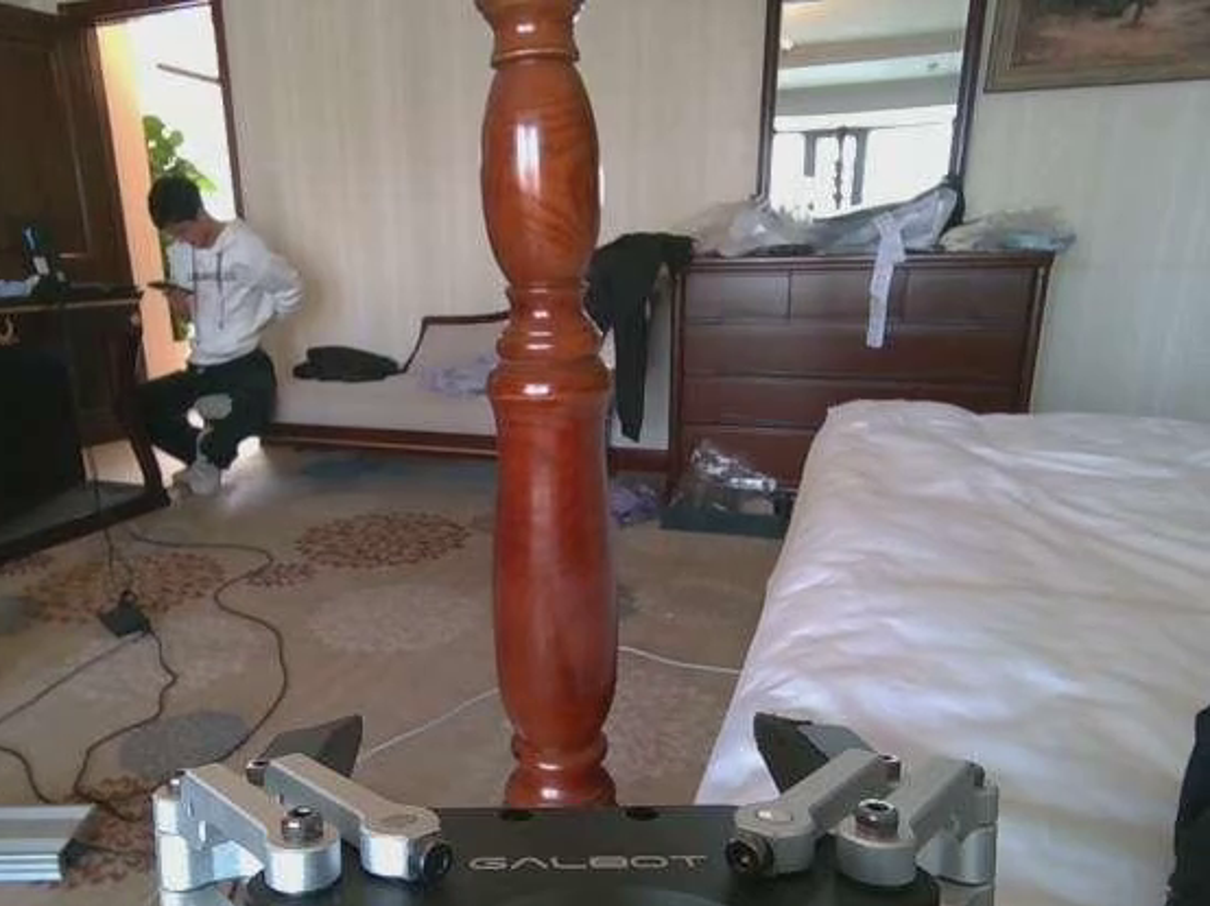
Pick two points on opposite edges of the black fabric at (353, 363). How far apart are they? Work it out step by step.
True size ≈ 43.6 cm
Edges: (300, 363), (396, 363)
Size in the image = 396 - 300 = 96 px
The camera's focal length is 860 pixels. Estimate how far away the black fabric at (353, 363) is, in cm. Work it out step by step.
Distance from the camera = focal length × true size / size in the image = 860 × 43.6 / 96 = 390.6 cm
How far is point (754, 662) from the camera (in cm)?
69.2
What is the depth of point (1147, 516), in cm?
93.8
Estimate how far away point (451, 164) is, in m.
3.678
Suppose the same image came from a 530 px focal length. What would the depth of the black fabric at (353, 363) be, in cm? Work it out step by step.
Distance from the camera = focal length × true size / size in the image = 530 × 43.6 / 96 = 240.7 cm
